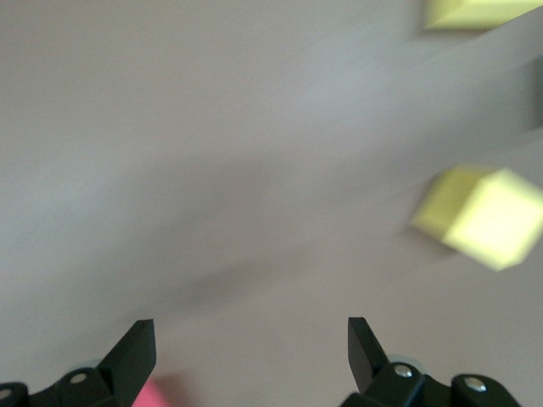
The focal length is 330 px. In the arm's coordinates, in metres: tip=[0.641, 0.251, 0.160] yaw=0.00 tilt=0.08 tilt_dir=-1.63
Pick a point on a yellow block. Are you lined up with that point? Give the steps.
Yellow block: at (445, 14)
Going straight down, the gripper lands at: (261, 232)
Gap right in the image ≈ 0.163 m
Gap up in the image ≈ 0.197 m
Image right, in the arm's axes = (cos(yaw), sin(yaw)) = (cos(0.00), sin(0.00)) = (1.000, 0.000)
Image up, in the arm's axes = (-sin(yaw), cos(yaw)) = (0.000, 1.000)
Move = gap right × image right + gap up × image up = 0.163 × (1.000, 0.000) + 0.197 × (0.000, 1.000) = (0.163, 0.197) m
Target = tip + move = (0.641, 0.251) + (0.163, 0.197) = (0.804, 0.448) m
Distance to move = √(0.163² + 0.197²) = 0.256 m
Lined up (within 0.02 m)? 0.256 ≥ 0.02, so no
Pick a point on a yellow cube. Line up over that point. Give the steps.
Yellow cube: at (484, 212)
Going straight down, the gripper lands at: (261, 232)
Gap right in the image ≈ 0.183 m
Gap up in the image ≈ 0.031 m
Image right, in the arm's axes = (cos(yaw), sin(yaw)) = (cos(0.00), sin(0.00)) = (1.000, 0.000)
Image up, in the arm's axes = (-sin(yaw), cos(yaw)) = (0.000, 1.000)
Move = gap right × image right + gap up × image up = 0.183 × (1.000, 0.000) + 0.031 × (0.000, 1.000) = (0.183, 0.031) m
Target = tip + move = (0.641, 0.251) + (0.183, 0.031) = (0.824, 0.282) m
Distance to move = √(0.183² + 0.031²) = 0.186 m
Lined up already (within 0.02 m)? 0.186 ≥ 0.02, so no
